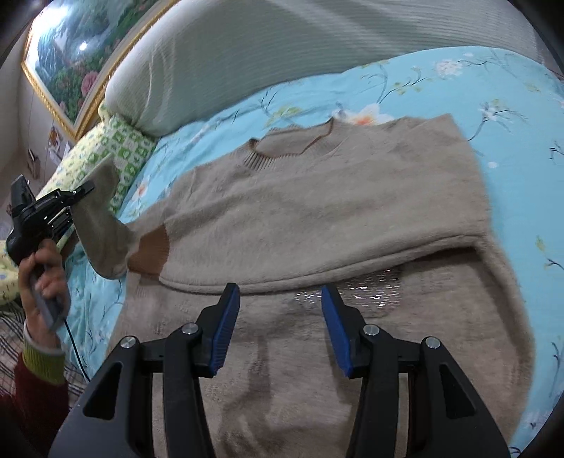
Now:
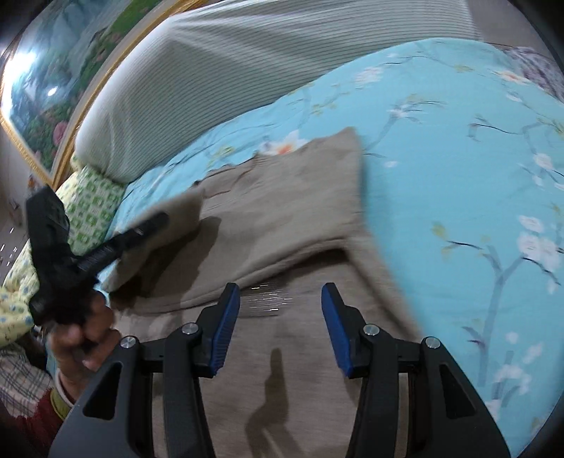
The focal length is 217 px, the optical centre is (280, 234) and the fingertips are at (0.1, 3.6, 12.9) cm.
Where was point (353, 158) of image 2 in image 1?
[465, 147]
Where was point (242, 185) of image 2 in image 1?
[318, 149]
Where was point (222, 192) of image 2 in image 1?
[291, 154]
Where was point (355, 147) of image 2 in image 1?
[459, 136]
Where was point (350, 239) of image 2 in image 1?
[486, 239]
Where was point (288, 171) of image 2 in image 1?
[374, 145]
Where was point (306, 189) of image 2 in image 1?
[406, 168]
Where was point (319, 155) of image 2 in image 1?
[417, 136]
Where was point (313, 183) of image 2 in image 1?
[416, 164]
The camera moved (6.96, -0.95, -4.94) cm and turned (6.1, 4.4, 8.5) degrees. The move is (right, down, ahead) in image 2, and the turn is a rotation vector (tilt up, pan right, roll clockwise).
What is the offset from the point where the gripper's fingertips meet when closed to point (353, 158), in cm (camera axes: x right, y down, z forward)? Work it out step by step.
Match in image 1: (465, 147)
Lens distortion: too large to triangulate
Depth ≈ 21.0 cm
Right of the camera ≈ 7.7 cm
Down from the camera ≈ -8.0 cm
Offset = (right, down, depth) - fingertips = (7.7, -8.0, 21.0) - (0.1, 3.6, 12.9) = (7.6, -11.6, 8.1) cm
Between the fingers? no
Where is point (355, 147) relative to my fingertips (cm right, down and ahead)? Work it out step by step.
Match in image 1: (459, 136)
Lens distortion: too large to triangulate
Depth ≈ 22.1 cm
Right of the camera ≈ 8.5 cm
Down from the camera ≈ -9.9 cm
Offset = (right, down, depth) - fingertips = (8.5, -9.9, 22.1) - (0.1, 3.6, 12.9) = (8.4, -13.5, 9.2) cm
Between the fingers? no
